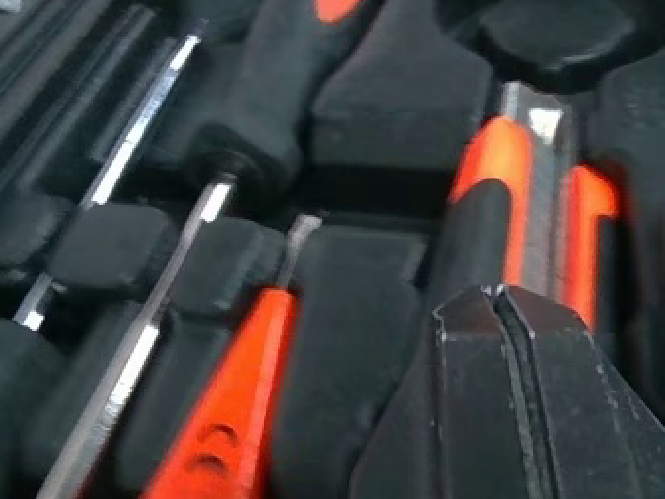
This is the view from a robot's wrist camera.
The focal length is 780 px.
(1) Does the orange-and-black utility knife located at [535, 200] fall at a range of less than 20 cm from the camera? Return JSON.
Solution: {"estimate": true}
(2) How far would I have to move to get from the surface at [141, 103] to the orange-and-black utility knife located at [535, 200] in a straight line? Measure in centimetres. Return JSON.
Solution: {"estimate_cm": 9.0}
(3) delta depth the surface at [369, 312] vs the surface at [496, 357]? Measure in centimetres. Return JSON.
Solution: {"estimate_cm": 4.6}
